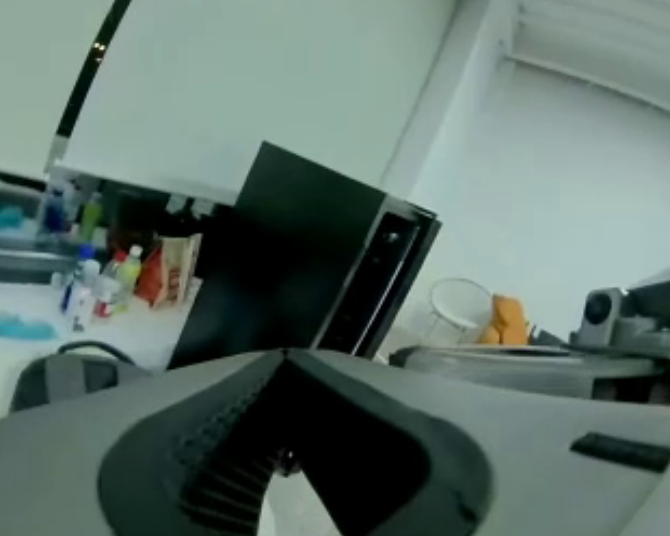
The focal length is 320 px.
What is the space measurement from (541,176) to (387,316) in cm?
236.6

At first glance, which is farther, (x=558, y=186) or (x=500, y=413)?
(x=558, y=186)

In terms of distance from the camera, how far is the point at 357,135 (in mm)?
1530

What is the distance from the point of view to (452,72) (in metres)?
1.791

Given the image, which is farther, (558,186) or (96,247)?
(558,186)

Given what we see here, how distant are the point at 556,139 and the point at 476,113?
0.746 metres

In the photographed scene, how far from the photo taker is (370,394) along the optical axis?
0.259 feet

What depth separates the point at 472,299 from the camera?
106.77 inches

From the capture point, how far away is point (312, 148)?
1.300m

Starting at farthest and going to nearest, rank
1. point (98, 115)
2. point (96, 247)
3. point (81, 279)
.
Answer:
point (96, 247), point (81, 279), point (98, 115)

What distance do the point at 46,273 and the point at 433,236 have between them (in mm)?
1143

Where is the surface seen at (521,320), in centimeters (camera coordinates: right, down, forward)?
(143.5, 45.6, 246.2)

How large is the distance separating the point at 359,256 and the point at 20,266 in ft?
3.019

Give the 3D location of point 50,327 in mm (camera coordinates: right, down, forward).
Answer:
(-691, 191, 658)

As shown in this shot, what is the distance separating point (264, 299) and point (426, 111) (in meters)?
1.722

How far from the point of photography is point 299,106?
1096 millimetres

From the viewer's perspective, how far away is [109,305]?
79.1cm

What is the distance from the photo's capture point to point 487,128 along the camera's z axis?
2618mm

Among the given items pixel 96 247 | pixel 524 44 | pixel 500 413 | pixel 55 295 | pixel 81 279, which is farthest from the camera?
pixel 524 44

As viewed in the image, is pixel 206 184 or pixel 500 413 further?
pixel 206 184

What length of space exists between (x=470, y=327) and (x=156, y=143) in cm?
246.5

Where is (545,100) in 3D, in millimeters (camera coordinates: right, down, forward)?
(1910, -1348, 2395)

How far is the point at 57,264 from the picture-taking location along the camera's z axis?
80.8cm
